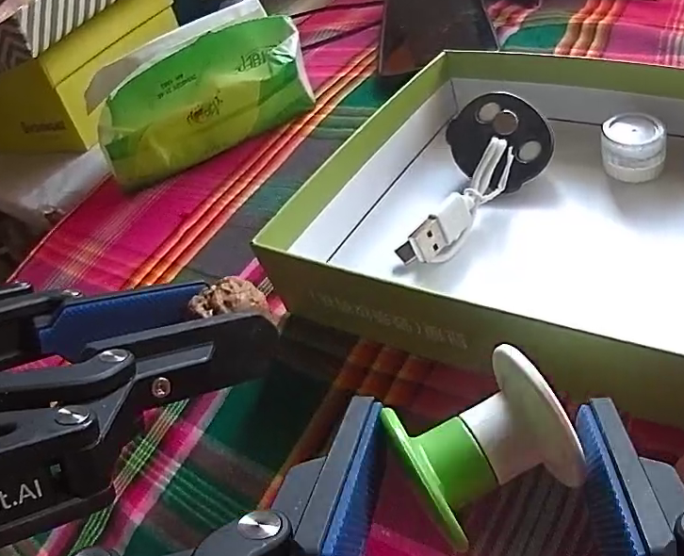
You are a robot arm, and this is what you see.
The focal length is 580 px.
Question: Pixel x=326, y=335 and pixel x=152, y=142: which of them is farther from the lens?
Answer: Pixel x=152, y=142 is more distant.

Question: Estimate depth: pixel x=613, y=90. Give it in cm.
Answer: Estimated at 22.5 centimeters.

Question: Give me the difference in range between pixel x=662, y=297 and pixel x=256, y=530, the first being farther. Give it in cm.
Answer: 8.8 centimeters behind.

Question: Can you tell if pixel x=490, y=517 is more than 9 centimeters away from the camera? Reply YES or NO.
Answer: YES

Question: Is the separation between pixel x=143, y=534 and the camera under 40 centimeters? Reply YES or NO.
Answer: YES

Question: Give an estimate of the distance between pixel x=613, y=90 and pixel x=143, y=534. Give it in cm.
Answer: Best guess: 25.7 centimeters.

